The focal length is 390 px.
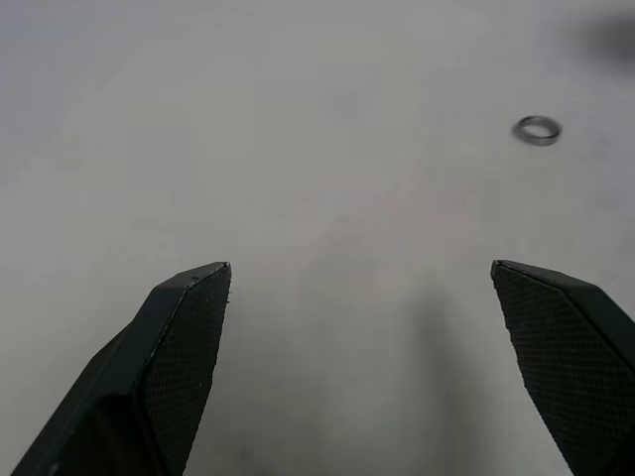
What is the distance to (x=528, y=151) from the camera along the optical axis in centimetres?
17.6

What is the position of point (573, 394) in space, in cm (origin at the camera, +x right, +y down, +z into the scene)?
(4.6, 2.8, 7.0)

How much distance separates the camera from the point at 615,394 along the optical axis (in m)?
0.060

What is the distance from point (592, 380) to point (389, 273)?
0.263 ft

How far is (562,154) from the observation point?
17.3cm

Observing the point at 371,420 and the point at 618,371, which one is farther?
the point at 371,420

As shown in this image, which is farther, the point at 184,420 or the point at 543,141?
the point at 543,141

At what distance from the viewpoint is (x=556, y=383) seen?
0.247 ft

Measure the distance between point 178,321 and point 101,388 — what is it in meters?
0.016

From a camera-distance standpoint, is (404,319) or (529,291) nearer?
(529,291)

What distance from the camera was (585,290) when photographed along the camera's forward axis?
0.073m

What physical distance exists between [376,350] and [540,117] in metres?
0.145

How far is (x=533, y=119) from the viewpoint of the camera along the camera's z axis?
0.618ft

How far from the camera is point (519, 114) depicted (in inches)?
7.52

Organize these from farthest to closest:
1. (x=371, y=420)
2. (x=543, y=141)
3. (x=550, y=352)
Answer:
(x=543, y=141) > (x=371, y=420) > (x=550, y=352)

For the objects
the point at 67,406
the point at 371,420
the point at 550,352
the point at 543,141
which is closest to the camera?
the point at 67,406

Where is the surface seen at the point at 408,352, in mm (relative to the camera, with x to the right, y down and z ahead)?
(29, 36, 125)

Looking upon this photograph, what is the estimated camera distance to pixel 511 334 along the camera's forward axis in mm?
94

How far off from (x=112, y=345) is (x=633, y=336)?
0.085 meters

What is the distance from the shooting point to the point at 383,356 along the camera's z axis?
12.5cm

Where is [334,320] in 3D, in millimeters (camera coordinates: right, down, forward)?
(6, 27, 132)
